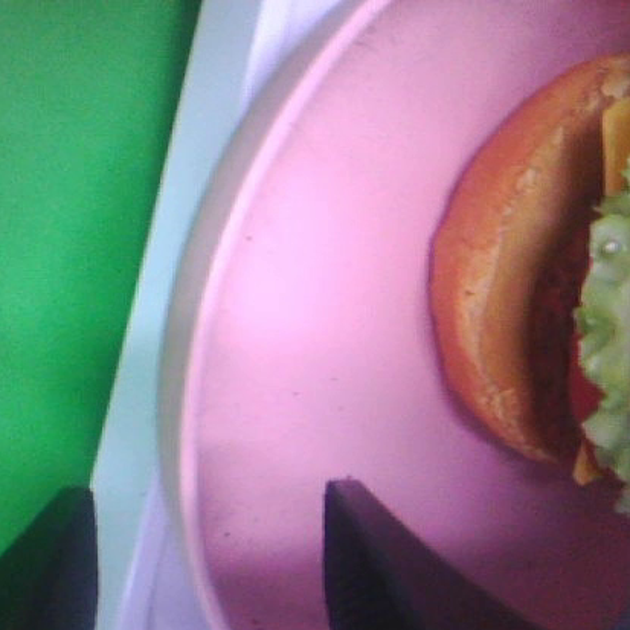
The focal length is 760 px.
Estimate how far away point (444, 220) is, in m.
0.19
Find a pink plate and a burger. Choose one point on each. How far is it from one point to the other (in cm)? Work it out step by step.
Pink plate: pixel (430, 61), depth ~ 17.1 cm
Burger: pixel (563, 270), depth ~ 18.8 cm
Difference across the image ~ 5.9 cm
Depth difference = 18.8 - 17.1 = 1.7 cm
Distance = sqrt(difference across the image**2 + depth difference**2) = sqrt(5.9**2 + 1.7**2) = 6.1 cm
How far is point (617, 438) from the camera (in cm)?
16.5
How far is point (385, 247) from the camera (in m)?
0.18
